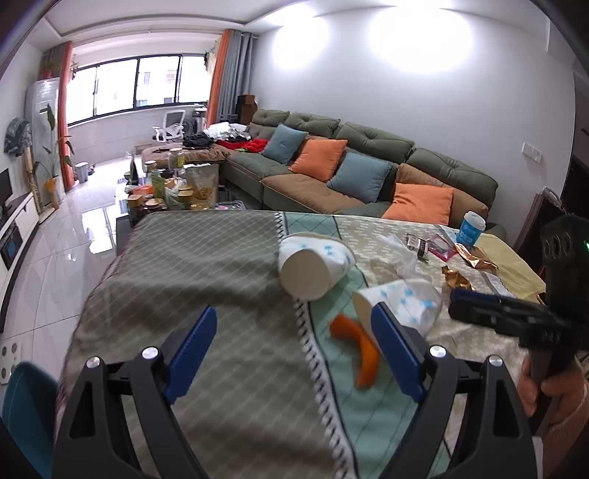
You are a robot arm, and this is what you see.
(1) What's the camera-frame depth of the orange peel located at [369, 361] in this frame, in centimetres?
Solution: 16.2 cm
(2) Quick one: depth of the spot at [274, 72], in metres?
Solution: 2.532 m
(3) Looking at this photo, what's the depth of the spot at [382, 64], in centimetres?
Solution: 147.7 cm
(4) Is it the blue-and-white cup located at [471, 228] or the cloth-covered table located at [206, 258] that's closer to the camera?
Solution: the cloth-covered table
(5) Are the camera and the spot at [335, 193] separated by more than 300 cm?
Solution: no
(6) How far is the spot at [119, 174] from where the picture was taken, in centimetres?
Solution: 247.1 cm
